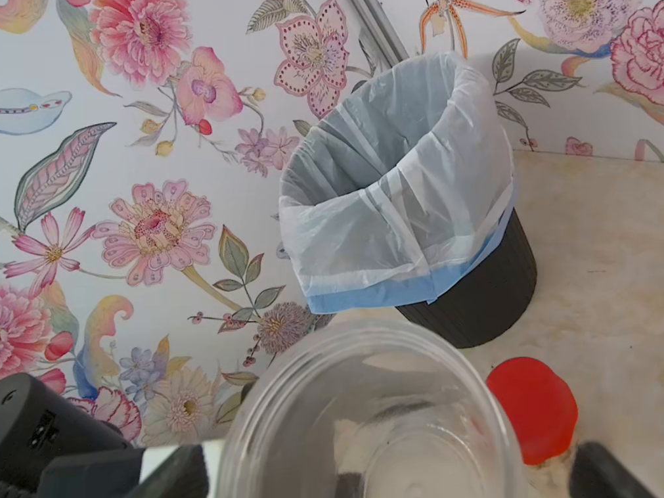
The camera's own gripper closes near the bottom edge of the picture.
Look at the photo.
[request] Is the gap between the fingertips and the white bag located at 395,184 smaller than 29 in? (Y/N)
[reply] Y
